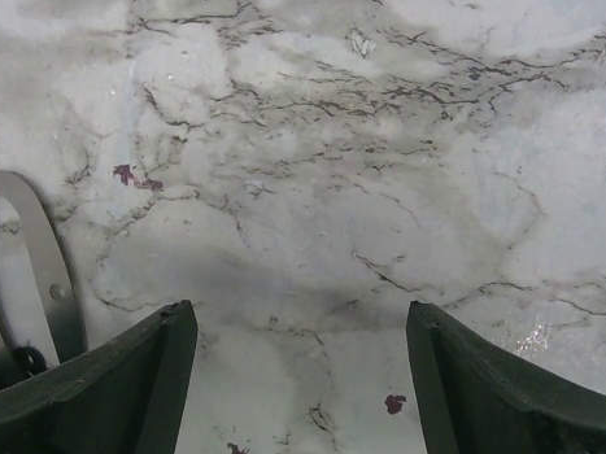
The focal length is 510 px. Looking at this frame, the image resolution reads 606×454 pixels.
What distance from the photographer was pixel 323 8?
19.2 centimetres

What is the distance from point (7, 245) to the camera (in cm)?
25.2

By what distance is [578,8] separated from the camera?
16.7cm

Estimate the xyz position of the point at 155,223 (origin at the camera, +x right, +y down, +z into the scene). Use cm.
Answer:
(-6.5, -0.1, 22.5)

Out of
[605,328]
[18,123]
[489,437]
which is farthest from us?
[18,123]

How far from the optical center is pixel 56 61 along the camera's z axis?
23.0 cm

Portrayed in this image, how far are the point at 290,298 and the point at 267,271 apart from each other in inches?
0.57

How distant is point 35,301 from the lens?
0.25 m

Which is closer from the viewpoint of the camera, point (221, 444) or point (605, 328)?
point (605, 328)

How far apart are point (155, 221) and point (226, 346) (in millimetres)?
64

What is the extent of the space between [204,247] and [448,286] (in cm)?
10.2

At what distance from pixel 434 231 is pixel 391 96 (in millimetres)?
52

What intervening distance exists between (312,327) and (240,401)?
0.05 meters

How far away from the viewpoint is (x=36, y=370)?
257mm

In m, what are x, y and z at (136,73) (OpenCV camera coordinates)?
(-0.070, -0.065, 0.219)

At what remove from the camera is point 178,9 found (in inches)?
8.24

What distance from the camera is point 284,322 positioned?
8.39 inches

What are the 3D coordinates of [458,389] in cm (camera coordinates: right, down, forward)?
(3.0, 3.1, 9.5)

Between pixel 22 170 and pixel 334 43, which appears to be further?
pixel 22 170

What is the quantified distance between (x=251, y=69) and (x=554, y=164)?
11.9cm

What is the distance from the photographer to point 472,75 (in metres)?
0.18

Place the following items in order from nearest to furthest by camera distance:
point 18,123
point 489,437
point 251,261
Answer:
point 489,437, point 251,261, point 18,123

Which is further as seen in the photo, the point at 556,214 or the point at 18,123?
the point at 18,123
